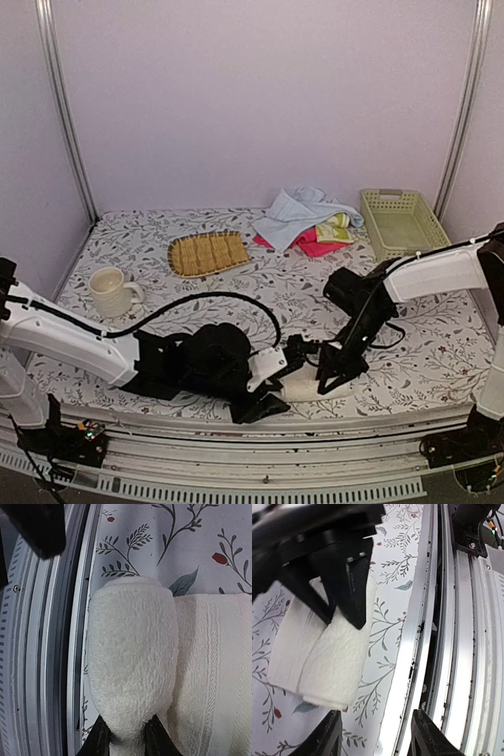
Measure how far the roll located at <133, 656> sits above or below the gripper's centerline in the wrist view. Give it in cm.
Up: 4.6 cm
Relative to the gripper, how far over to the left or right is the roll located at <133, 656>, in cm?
Right: 0.2 cm
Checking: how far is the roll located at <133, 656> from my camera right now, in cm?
~7.3 cm
